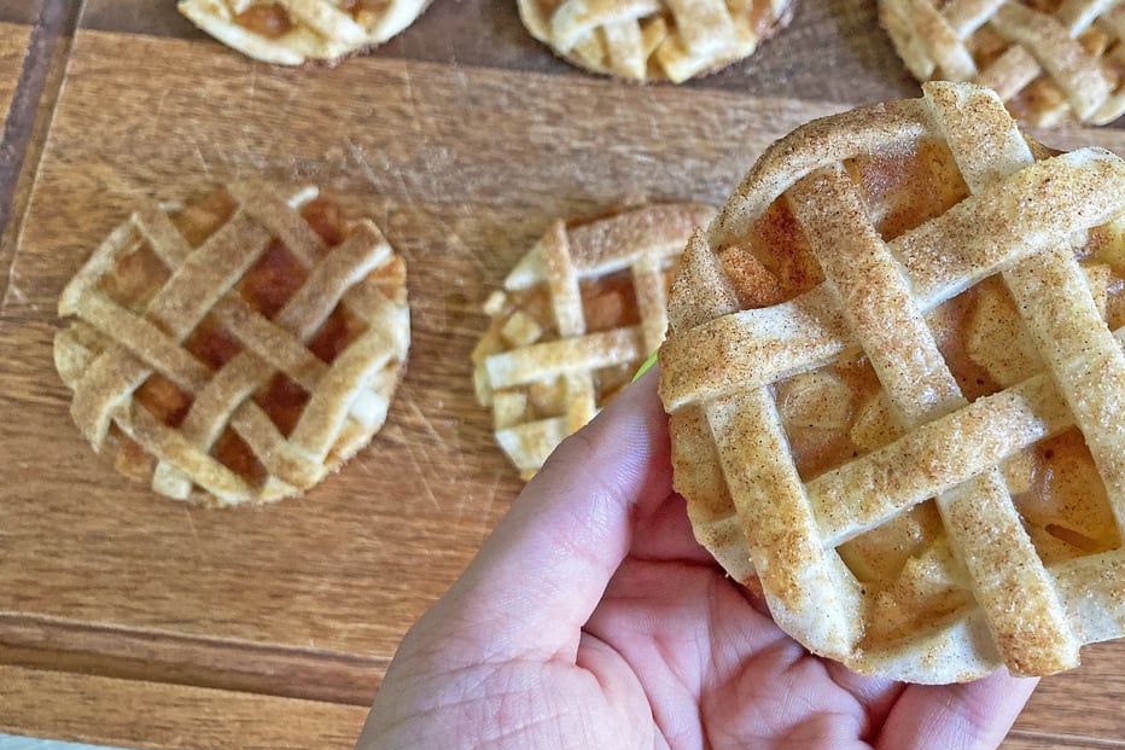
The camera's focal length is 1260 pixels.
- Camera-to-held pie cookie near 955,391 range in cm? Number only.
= 17.7
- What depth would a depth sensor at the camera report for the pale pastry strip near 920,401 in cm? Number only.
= 17.6
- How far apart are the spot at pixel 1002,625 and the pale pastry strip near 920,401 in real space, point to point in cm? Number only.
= 3.2
